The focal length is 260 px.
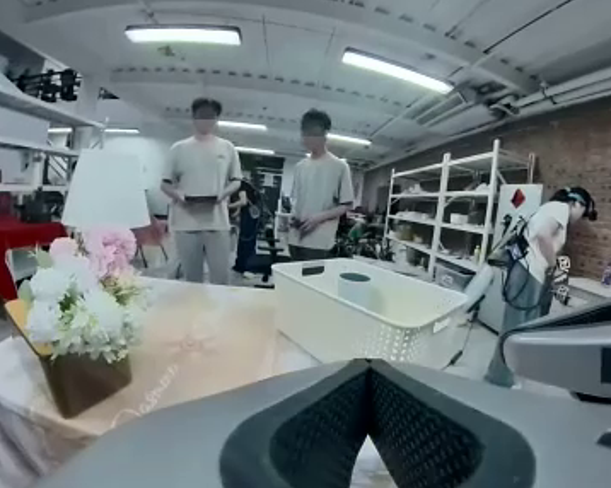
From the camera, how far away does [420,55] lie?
227.9cm

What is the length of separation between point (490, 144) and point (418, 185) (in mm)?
1383

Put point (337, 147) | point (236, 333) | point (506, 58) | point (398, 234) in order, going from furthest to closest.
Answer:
point (337, 147)
point (398, 234)
point (506, 58)
point (236, 333)

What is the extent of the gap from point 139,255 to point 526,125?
5.655 metres

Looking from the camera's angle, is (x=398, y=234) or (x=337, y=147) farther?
(x=337, y=147)

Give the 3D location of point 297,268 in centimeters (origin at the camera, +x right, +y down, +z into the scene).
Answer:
(-1.9, 5.9, 61.6)

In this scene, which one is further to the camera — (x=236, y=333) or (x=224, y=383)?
(x=236, y=333)

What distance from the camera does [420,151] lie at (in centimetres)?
468.6

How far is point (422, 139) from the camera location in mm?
4620

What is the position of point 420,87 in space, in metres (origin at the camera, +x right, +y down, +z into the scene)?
(1.533, -2.226, 3.019)

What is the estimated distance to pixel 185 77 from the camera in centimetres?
362.2

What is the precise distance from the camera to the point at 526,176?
2214 mm

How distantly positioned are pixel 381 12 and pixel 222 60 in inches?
92.25

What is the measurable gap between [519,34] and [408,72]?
45.44 inches

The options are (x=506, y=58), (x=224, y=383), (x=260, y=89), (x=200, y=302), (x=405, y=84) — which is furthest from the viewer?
(x=260, y=89)

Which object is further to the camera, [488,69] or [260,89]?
[260,89]

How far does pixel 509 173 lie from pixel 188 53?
451.6 centimetres

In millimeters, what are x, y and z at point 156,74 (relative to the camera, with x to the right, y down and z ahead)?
(-2512, -2638, 3561)

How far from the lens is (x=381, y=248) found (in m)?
4.910

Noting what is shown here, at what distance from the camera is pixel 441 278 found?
3.033m

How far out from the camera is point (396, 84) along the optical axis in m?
3.096

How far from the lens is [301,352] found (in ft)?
1.620

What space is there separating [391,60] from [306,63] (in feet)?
4.625
